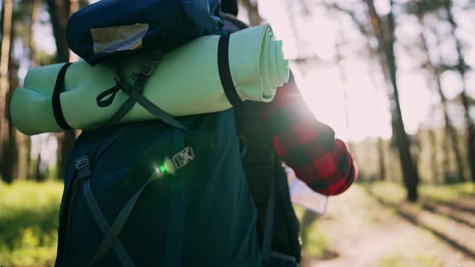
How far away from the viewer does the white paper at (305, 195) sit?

I'd estimate 123.4 cm.

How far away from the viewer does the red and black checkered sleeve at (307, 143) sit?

I'd estimate 102.4 cm.

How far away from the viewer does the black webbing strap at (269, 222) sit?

I'd estimate 104.5 cm.

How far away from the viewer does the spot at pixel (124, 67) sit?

I'd estimate 95.4 cm.

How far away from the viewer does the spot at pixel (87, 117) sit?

I'd estimate 95.5 cm.

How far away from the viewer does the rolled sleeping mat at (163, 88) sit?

I'd estimate 90.2 cm.

